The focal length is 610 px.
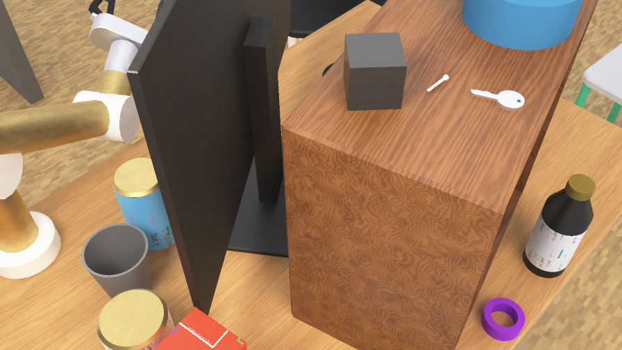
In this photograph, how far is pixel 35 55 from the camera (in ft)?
8.691

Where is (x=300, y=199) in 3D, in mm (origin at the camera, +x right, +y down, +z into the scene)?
(-9, 23, 579)

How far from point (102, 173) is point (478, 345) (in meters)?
0.585

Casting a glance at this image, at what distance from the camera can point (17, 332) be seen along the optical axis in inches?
29.51

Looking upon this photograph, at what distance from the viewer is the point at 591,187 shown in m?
0.697

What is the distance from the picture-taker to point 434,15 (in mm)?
631

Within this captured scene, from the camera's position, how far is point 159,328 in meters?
0.632

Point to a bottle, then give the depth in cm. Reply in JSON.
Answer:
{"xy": [560, 228], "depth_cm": 72.5}

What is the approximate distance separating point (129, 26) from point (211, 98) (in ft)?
1.607

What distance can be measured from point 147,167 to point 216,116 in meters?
0.207

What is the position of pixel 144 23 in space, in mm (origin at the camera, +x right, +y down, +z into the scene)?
(-759, -689, 2804)

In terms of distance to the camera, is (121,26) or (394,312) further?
(121,26)

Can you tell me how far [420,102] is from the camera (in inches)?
21.37

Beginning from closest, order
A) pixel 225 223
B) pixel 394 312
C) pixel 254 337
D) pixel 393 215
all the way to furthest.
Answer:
pixel 393 215 < pixel 394 312 < pixel 225 223 < pixel 254 337

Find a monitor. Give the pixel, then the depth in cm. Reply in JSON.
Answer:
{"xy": [216, 129], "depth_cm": 60.2}

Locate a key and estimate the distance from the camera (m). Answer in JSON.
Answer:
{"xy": [502, 98], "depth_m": 0.540}

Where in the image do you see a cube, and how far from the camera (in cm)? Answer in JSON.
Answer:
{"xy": [374, 71], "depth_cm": 50.4}

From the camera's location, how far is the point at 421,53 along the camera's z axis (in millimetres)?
589

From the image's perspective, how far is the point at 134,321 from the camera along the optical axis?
2.091 feet

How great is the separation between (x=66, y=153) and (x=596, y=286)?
186.2 centimetres
